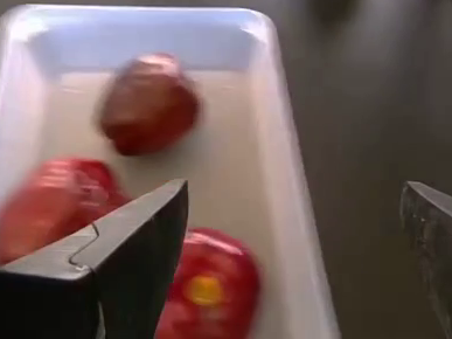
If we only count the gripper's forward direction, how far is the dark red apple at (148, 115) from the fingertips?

About 13.3 centimetres

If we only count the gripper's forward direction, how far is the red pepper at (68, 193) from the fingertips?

About 7.3 centimetres

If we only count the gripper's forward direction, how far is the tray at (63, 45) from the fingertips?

About 19.3 centimetres

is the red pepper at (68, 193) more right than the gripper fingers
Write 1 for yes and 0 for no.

0

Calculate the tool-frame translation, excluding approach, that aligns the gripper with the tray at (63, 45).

Left: 15.3 centimetres, up: 2.1 centimetres

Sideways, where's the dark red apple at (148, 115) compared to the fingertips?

Left: 7.6 centimetres

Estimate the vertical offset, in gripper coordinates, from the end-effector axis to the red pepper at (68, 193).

Down: 3.9 centimetres

